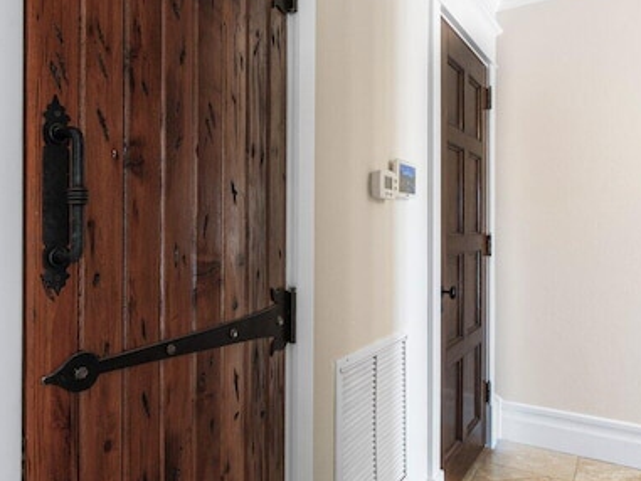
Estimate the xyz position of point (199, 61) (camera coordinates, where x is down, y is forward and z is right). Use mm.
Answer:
(-363, 1074, -247)

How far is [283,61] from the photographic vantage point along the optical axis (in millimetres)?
1421

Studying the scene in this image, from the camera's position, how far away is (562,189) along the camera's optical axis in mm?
3338

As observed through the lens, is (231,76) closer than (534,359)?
Yes

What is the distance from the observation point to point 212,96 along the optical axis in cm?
112

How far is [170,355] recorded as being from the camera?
1.00 metres

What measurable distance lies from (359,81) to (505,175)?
6.39 ft

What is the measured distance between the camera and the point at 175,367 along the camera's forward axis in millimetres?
1020

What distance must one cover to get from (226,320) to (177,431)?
254mm

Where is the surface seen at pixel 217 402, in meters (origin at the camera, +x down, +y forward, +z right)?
(0.35, 1.15, -0.22)

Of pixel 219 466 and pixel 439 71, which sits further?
pixel 439 71

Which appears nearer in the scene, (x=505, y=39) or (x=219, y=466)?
(x=219, y=466)

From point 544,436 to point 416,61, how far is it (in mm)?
2406

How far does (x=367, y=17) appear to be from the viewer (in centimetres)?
188

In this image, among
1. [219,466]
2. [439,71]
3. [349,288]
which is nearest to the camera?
[219,466]

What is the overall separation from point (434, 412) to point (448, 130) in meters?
1.33

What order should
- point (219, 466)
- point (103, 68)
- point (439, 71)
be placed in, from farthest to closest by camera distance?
point (439, 71) > point (219, 466) > point (103, 68)

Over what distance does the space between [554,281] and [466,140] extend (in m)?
1.05

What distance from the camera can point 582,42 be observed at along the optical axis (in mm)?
3268

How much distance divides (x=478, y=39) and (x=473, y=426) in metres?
2.17

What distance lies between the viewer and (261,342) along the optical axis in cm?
133

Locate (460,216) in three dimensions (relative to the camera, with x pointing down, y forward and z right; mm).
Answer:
(-130, 2960, 724)

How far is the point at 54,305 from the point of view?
767 mm
